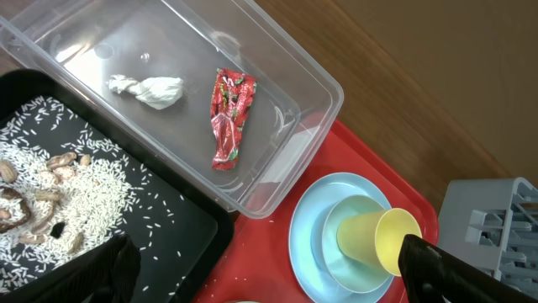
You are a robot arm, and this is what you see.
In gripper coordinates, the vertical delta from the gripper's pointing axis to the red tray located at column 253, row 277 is 21.2 cm down.
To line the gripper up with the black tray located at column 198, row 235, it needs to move 8.3 cm to the left.
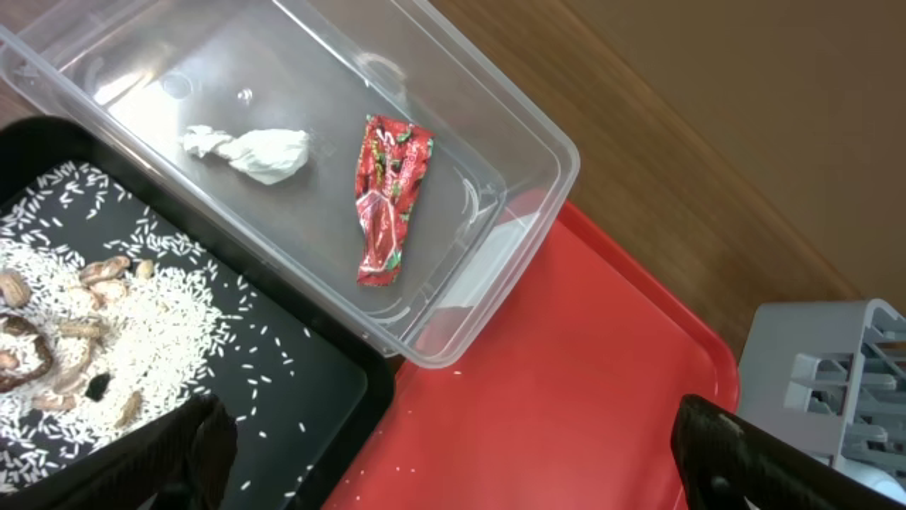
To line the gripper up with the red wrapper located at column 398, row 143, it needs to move 4.4 cm to the left.
